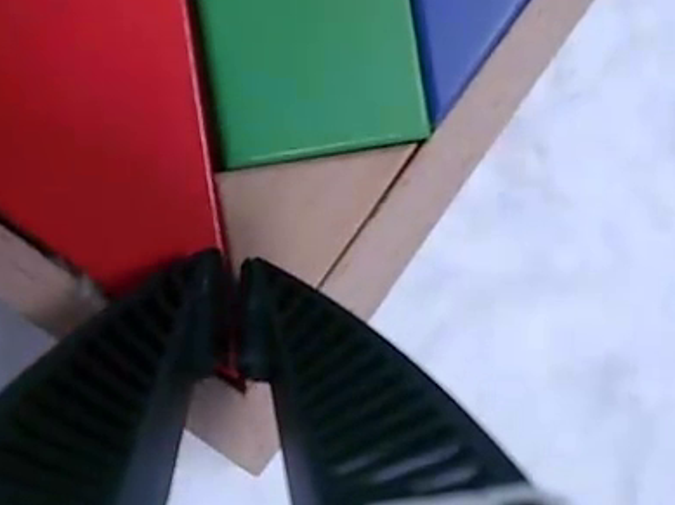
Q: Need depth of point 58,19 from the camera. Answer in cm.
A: 11.8 cm
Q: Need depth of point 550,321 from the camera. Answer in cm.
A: 14.7 cm
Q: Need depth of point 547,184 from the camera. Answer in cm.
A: 14.6 cm
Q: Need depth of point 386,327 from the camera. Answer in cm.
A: 14.0 cm
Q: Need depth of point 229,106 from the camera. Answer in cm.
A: 12.4 cm
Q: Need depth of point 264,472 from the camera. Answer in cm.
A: 13.6 cm
